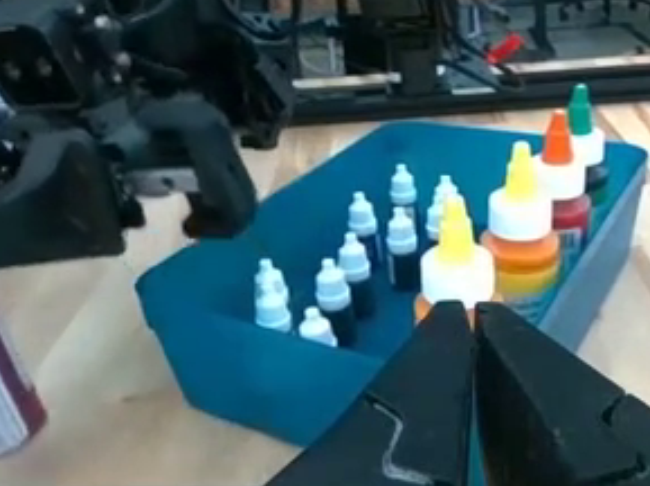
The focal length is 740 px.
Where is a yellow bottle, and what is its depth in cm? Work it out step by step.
Pixel: (457, 264)
Edge pixels: (421, 259), (493, 259)
Span in pixels = 493 - 421 = 72 px
Actual span: about 2.6 cm
Distance from the camera = focal length * actual span / span in pixels = 740 * 2.6 / 72 = 26.7 cm
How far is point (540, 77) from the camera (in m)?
0.759
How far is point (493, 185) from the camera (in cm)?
47.9
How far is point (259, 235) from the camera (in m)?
0.378
